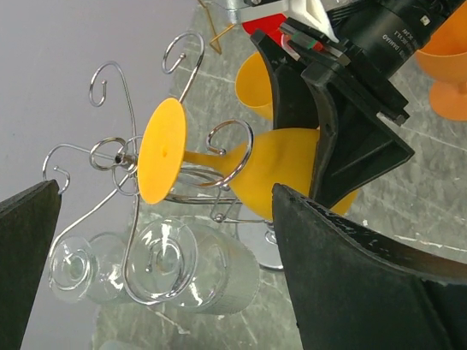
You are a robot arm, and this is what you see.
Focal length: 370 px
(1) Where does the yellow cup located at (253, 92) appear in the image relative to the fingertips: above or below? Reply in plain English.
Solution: In the image, the yellow cup located at (253, 92) is above the fingertips.
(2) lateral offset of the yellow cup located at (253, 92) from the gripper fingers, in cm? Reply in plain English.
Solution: 10.8 cm to the right to line up with the yellow cup located at (253, 92).
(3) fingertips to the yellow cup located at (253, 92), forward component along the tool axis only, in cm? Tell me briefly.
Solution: Around 30.7 cm to go.
